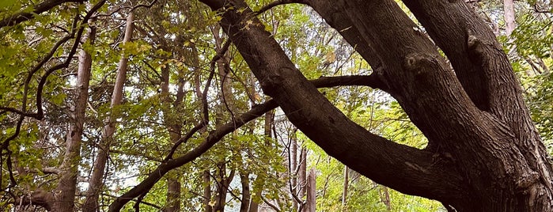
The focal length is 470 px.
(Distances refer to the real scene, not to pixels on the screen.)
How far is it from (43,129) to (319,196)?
731 centimetres

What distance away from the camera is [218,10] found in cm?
320

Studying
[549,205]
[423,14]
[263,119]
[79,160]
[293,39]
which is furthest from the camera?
[263,119]

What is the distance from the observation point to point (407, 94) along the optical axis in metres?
2.71

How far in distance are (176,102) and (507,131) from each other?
363 centimetres

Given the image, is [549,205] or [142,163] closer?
[549,205]

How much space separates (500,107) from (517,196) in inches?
20.9

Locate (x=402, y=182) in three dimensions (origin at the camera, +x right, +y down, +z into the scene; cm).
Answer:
(71, 43, 263)

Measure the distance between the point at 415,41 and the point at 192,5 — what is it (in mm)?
2662

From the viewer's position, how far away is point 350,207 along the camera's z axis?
966 cm

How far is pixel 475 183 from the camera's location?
8.19 ft

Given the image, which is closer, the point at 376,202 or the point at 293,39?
the point at 293,39

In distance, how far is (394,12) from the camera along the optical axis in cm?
282

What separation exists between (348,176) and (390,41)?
813 centimetres

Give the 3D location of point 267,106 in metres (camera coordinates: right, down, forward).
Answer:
(-0.06, 0.00, 3.20)

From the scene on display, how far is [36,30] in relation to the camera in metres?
3.09

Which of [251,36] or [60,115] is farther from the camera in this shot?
[60,115]

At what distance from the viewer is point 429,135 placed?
2693 millimetres

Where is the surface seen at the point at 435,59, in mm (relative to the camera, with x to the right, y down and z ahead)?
(865, -252, 2551)

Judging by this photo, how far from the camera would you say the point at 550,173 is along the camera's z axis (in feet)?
8.46

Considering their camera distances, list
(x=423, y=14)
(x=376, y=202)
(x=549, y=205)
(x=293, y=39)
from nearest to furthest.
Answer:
(x=549, y=205)
(x=423, y=14)
(x=293, y=39)
(x=376, y=202)

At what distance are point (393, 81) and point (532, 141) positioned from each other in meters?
0.82

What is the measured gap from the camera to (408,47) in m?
2.68
